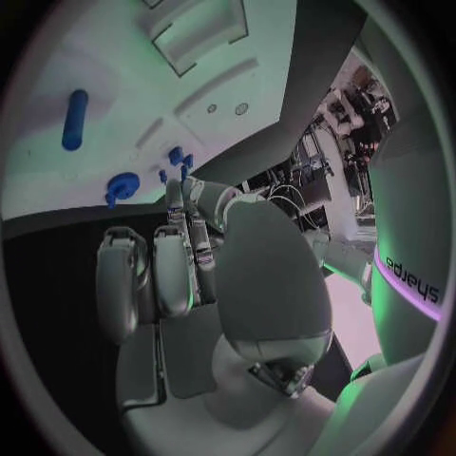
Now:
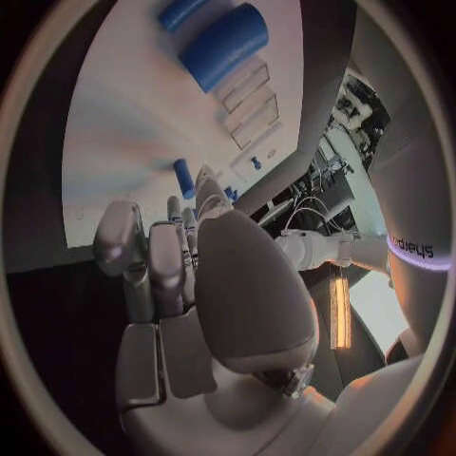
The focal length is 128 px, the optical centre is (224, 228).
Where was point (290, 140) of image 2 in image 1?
[270, 100]
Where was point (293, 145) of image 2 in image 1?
[274, 113]
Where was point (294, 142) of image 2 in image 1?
[277, 110]
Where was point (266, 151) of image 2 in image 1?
[233, 103]
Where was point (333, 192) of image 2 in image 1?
[311, 189]
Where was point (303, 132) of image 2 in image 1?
[290, 98]
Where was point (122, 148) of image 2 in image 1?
out of view
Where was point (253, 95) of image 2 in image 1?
out of view
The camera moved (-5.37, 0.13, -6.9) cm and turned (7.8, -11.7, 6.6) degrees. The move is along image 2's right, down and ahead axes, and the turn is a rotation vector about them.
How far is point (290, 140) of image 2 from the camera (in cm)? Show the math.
Same point in image 1: (270, 100)
Lens distortion: too large to triangulate
Estimated depth ~ 23.7 cm
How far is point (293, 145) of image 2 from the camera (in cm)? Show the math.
Same point in image 1: (274, 113)
Lens distortion: too large to triangulate
Estimated depth ~ 26.9 cm
